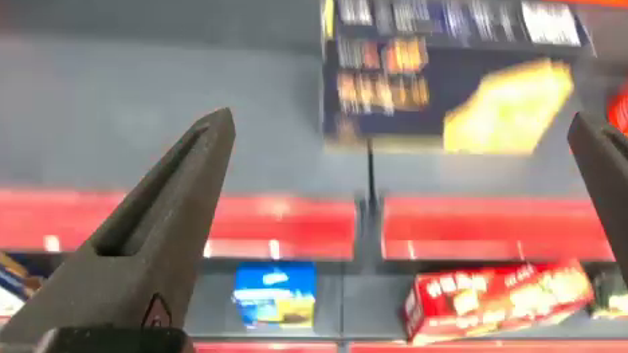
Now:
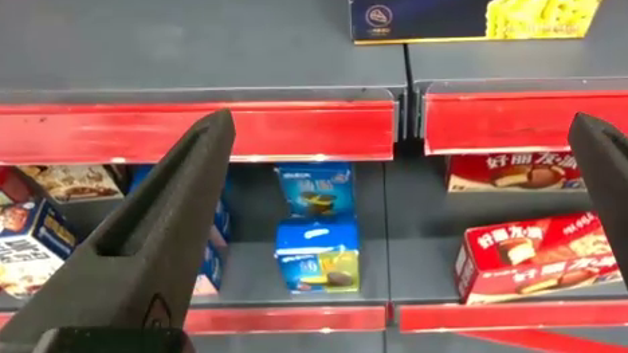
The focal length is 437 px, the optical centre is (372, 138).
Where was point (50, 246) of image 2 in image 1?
[0, 282]
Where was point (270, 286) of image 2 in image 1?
[226, 324]
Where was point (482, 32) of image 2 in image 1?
[440, 145]
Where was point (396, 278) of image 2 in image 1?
[348, 318]
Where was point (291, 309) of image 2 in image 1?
[246, 342]
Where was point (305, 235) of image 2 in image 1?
[264, 278]
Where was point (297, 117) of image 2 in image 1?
[266, 217]
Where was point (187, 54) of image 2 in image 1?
[163, 144]
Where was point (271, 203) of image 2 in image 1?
hidden
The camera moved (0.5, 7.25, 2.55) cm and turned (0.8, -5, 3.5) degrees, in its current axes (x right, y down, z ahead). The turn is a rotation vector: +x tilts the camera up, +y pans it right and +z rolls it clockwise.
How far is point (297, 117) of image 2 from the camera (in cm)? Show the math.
Same point in image 1: (266, 217)
Lens distortion: small
Without the rotation = (266, 217) rotated by (-0.8, 5, -3.5) degrees = (310, 227)
Shift in y = 227 - 117 = 110 px
Pixels from centre = 227 - 138 = 89 px
Depth = (focal length * move down - pixels from centre * move ahead) / shift = (437 * 7.25 - 89 * 2.55) / 110 = (3168.25 - 226.95) / 110 = 2941.3 / 110 = 26.7 cm
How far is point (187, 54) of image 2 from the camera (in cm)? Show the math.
Same point in image 1: (163, 144)
Lens distortion: small
Without the rotation = (163, 144) rotated by (-0.8, 5, -3.5) degrees = (209, 161)
Shift in y = 161 - 54 = 107 px
Pixels from centre = 161 - 138 = 23 px
Depth = (focal length * move down - pixels from centre * move ahead) / shift = (437 * 7.25 - 23 * 2.55) / 107 = (3168.25 - 58.65) / 107 = 3109.6 / 107 = 29.1 cm
